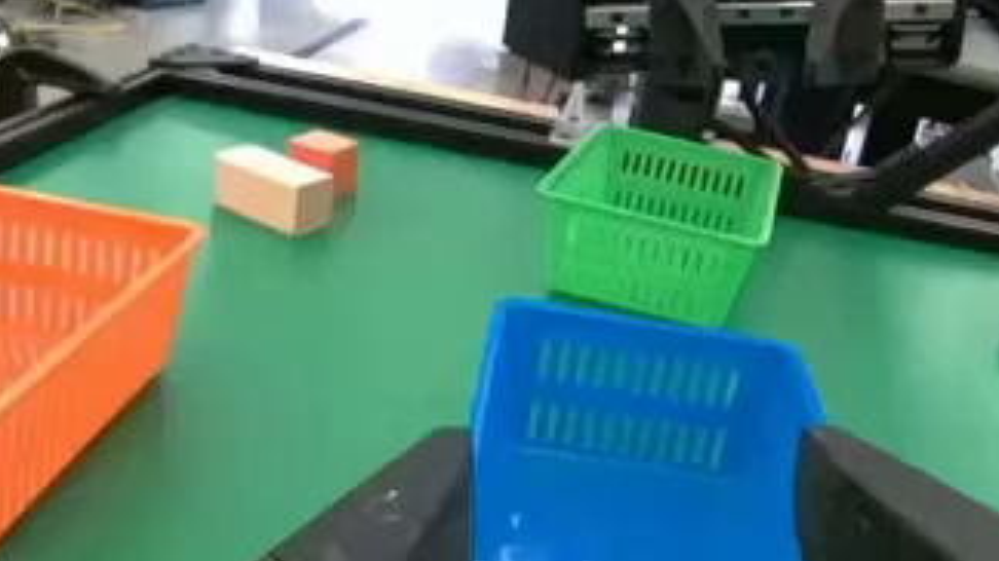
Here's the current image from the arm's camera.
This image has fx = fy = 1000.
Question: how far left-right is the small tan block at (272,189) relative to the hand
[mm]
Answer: Left by 151 mm

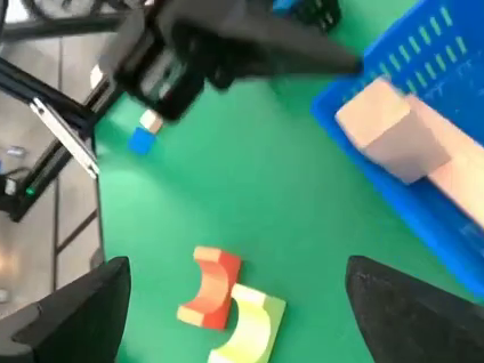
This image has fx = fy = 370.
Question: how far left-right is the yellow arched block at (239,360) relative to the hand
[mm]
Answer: Right by 14 mm

